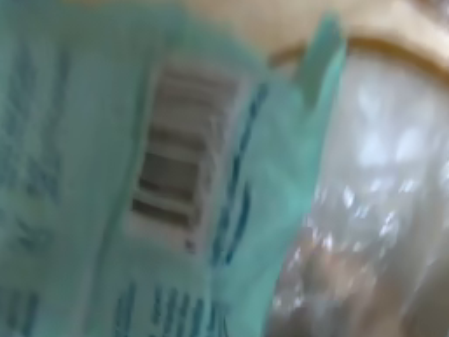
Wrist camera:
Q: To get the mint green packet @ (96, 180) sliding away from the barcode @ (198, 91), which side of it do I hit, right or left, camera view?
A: Right
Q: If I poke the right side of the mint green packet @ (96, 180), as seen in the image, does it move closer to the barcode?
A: No
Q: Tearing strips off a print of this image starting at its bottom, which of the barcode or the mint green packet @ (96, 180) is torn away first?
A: The mint green packet
